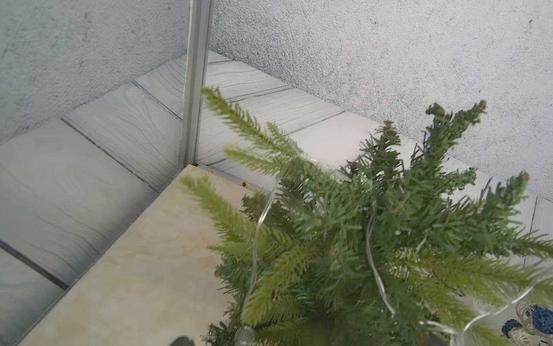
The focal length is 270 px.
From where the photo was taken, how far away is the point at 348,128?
584 millimetres

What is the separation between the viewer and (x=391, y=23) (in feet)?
1.564

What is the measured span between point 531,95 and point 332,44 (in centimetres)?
38.0

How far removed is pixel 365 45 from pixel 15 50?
0.477 meters

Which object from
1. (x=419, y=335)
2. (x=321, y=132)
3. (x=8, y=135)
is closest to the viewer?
(x=419, y=335)

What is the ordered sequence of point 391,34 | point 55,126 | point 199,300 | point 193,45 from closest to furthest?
point 55,126, point 199,300, point 391,34, point 193,45

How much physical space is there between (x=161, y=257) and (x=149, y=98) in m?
0.252

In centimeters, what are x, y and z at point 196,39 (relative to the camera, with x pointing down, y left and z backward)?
(-22.8, 14.3, -52.7)

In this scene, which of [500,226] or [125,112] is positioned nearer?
[500,226]

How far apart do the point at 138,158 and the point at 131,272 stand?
0.596ft

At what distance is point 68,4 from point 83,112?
4.35 inches

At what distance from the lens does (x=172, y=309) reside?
409mm

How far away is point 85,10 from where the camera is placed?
328 mm

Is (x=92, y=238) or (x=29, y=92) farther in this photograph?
(x=92, y=238)

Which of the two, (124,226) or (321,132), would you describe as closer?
(124,226)

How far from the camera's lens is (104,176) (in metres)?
0.428

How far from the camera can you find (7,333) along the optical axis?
1.101 feet

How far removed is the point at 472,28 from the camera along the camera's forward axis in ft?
1.472

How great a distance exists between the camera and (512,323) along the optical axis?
349 millimetres

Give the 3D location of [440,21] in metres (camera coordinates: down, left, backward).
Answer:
(-0.243, -0.285, -0.457)

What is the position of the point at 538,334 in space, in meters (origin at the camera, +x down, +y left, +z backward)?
(0.191, -0.334, -0.300)

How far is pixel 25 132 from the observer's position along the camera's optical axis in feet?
0.975

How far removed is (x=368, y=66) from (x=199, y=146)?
41.1cm
